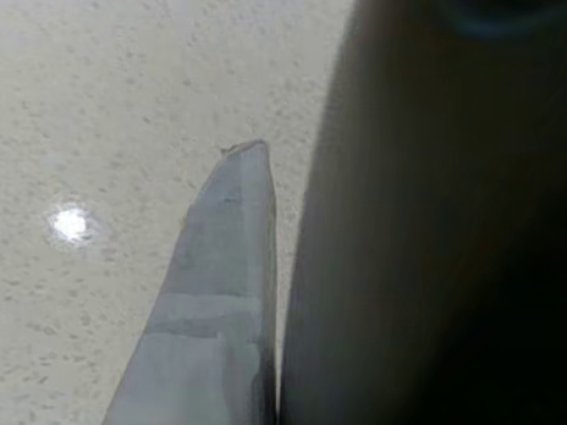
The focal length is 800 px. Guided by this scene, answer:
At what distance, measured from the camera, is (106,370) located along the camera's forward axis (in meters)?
0.32

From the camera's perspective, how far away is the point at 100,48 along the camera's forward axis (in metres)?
0.43

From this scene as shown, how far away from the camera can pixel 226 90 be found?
0.40 meters

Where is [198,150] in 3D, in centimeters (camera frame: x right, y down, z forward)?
(-4.1, -2.9, 38.3)

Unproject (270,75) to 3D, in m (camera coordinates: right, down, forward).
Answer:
(-0.007, -0.069, 0.406)

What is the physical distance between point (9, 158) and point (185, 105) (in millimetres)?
91

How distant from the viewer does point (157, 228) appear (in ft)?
1.18

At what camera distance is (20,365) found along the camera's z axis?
12.87 inches

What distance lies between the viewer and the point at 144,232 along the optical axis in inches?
14.07

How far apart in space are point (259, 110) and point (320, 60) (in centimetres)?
4.4

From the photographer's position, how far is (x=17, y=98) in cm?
42.0

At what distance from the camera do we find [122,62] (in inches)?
16.76

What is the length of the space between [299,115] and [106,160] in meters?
0.10

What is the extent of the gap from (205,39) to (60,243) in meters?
0.14

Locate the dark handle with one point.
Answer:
(462, 287)
